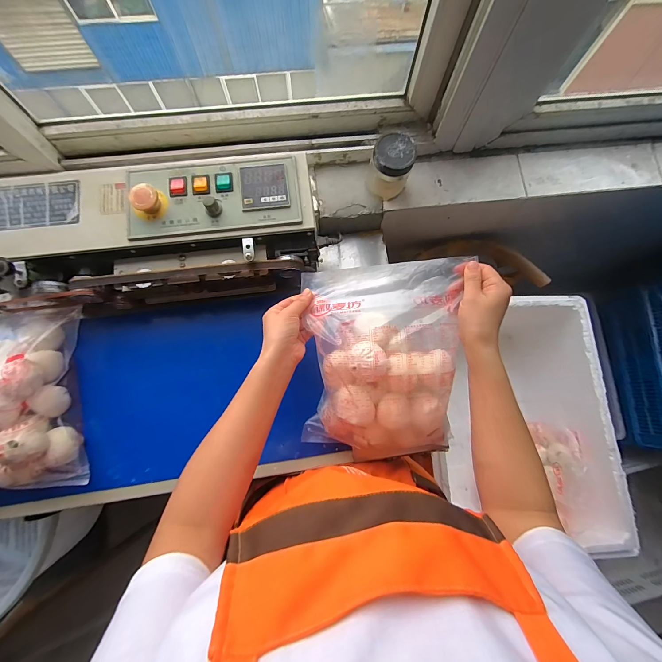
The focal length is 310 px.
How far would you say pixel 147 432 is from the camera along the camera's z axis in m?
0.570

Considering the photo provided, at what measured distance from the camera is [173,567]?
0.883 ft

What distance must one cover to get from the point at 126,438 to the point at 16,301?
0.280 meters

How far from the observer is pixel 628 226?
3.412ft

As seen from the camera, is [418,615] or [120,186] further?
[120,186]

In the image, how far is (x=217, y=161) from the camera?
468 mm

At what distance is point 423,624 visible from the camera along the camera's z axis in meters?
0.191

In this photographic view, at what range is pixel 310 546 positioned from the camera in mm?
233

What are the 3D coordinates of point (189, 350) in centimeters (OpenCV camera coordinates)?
(-29.5, 4.1, 65.0)

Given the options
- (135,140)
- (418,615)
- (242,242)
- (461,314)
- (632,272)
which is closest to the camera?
(418,615)

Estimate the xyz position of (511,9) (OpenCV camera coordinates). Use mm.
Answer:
(251, -448, 434)

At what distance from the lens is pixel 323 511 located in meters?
0.265

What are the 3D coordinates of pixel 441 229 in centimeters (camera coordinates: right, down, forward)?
(26.7, -24.5, 75.6)

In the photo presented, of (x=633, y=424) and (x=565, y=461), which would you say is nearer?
(x=565, y=461)

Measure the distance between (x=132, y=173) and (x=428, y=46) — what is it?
0.530 m

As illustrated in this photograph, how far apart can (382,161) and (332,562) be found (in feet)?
1.993

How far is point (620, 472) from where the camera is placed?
0.683 metres

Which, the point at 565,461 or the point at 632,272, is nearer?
the point at 565,461

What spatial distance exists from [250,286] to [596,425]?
0.837 metres

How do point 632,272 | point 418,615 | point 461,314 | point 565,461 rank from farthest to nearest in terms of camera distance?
1. point 632,272
2. point 565,461
3. point 461,314
4. point 418,615

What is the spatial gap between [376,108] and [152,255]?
522 millimetres

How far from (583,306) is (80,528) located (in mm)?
1342

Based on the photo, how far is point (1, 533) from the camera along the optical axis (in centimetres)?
80.8
